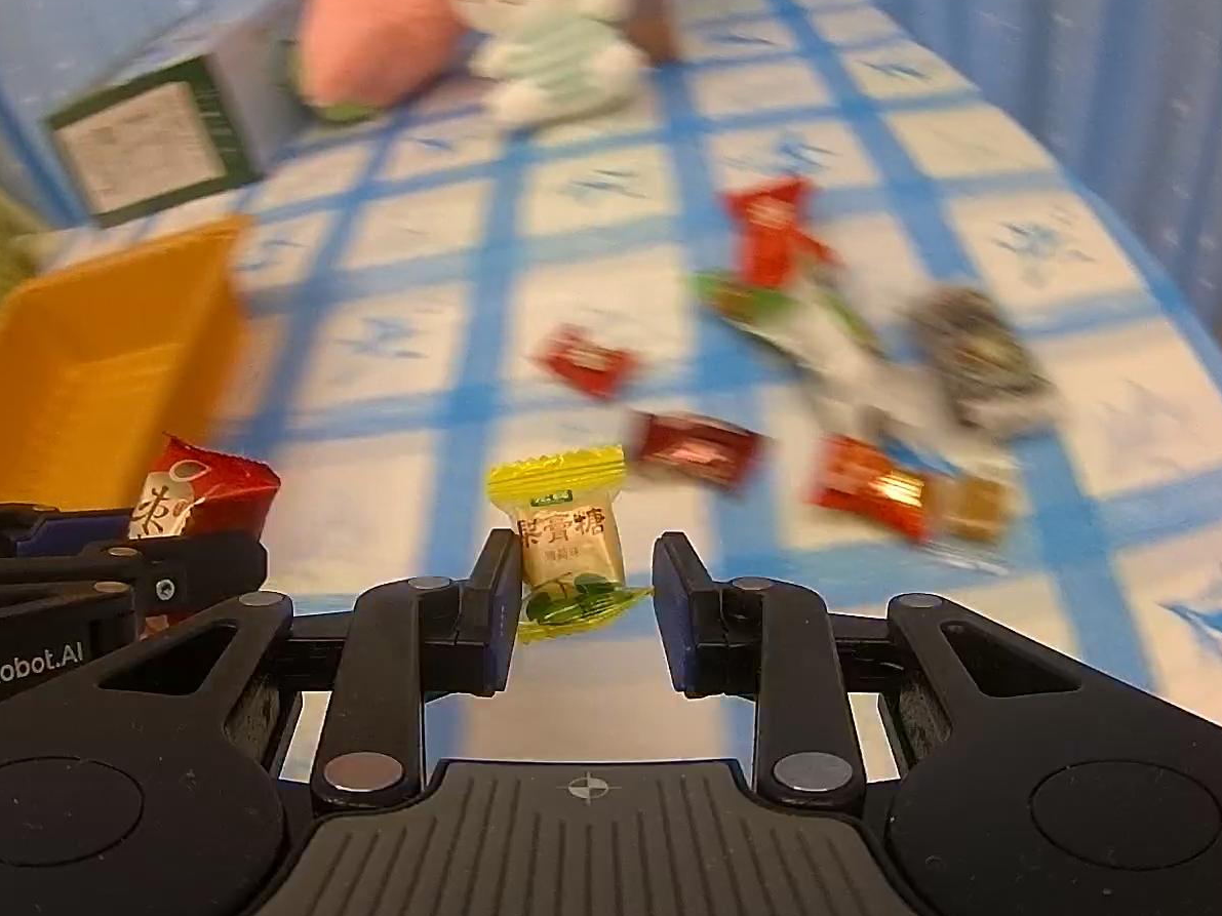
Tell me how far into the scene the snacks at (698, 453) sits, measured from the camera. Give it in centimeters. Its depth is about 29.7cm.
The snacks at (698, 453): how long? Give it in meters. close to 0.054m
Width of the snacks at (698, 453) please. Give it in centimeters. My estimate is 2.6cm.
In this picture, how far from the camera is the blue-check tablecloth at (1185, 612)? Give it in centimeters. Somewhere near 20.1cm.
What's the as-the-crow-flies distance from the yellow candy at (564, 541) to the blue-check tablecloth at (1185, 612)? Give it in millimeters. About 231mm apart.
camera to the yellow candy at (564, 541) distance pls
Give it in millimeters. Its depth is about 146mm.
